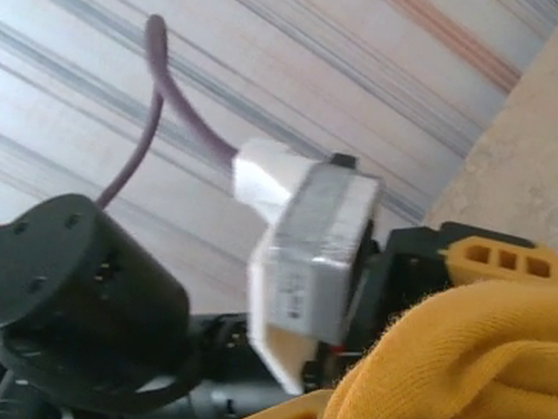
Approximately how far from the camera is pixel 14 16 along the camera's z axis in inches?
27.59

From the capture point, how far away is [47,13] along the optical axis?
0.703 m

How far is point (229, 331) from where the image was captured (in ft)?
0.848

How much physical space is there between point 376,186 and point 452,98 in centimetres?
66.0

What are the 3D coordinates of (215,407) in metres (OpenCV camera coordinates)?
(-0.024, 0.077, 0.243)

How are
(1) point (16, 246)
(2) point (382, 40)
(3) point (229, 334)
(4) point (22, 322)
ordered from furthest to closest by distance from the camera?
(2) point (382, 40), (3) point (229, 334), (1) point (16, 246), (4) point (22, 322)

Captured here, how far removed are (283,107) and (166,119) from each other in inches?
5.70

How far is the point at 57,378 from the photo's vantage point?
22.2 cm

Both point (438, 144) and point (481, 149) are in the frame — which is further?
point (438, 144)

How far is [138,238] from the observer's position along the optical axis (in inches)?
31.68

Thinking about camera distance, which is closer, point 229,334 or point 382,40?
point 229,334

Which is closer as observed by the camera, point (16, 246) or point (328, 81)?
point (16, 246)

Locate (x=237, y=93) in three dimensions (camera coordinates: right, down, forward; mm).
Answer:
(-50, -143, 759)

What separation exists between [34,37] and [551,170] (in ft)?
1.914

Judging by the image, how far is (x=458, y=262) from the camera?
0.753 ft

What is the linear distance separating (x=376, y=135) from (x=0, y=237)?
0.614 meters

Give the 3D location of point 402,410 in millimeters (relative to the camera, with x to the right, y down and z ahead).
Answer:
(14, 22, 67)

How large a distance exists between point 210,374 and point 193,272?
590mm

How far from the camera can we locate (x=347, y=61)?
0.762 metres

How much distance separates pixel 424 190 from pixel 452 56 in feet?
0.611

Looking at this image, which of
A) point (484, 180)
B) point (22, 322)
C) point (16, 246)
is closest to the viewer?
point (22, 322)

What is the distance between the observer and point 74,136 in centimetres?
75.3

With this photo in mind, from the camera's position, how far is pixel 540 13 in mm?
770
